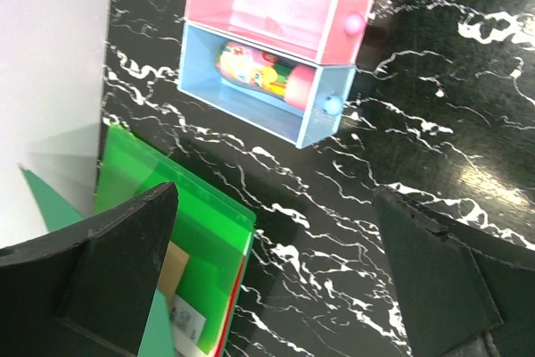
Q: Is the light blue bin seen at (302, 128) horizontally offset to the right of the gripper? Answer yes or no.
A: Yes
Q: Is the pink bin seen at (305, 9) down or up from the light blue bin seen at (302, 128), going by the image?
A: Up
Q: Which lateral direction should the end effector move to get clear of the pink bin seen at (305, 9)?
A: Left
